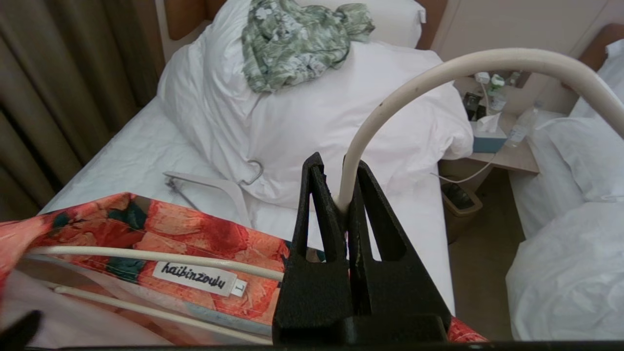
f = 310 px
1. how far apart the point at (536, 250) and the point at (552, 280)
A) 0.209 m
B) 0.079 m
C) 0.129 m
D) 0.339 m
C
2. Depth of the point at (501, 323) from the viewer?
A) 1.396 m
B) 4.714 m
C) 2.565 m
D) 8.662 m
A
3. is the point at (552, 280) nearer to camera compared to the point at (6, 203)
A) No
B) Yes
B
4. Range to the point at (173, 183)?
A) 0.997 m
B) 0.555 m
A
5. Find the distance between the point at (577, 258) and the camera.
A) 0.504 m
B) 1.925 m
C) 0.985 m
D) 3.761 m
C
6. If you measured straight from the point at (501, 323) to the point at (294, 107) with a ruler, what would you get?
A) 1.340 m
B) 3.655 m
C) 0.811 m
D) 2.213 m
A
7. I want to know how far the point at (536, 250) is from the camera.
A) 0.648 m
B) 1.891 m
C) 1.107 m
C
